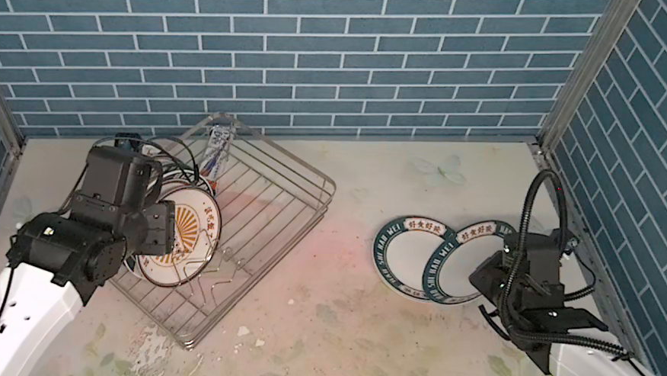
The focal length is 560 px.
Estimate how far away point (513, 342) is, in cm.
66.6
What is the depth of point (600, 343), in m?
0.563
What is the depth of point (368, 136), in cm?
127.3
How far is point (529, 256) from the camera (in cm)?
67.2
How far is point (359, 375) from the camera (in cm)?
90.3
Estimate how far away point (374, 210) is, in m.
1.121
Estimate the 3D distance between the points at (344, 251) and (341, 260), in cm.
2.1
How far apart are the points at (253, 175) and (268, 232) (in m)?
0.145
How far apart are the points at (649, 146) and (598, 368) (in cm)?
57.6
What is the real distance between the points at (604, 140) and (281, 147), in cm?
62.5
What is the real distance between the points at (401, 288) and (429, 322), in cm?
7.3
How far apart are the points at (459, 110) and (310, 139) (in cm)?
32.9
